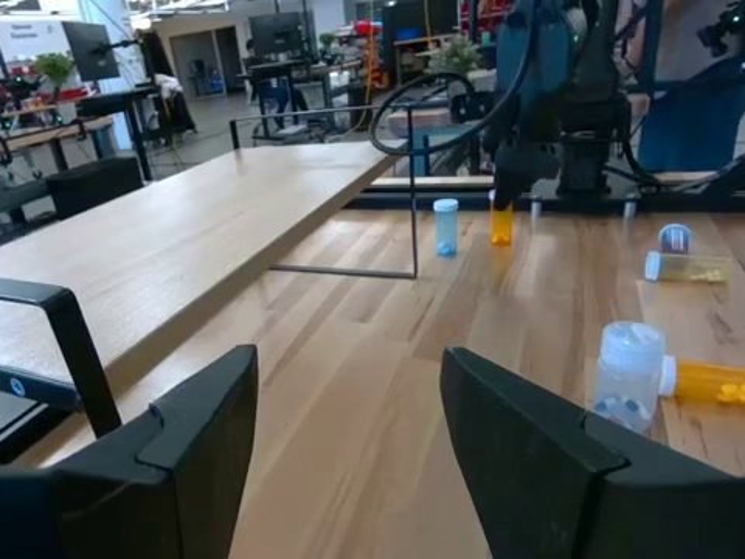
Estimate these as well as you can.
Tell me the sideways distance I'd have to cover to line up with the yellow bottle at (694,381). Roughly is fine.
23 centimeters to the right
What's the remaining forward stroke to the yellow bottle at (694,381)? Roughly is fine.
Approximately 18 centimeters
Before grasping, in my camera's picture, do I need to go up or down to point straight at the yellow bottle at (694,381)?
Down
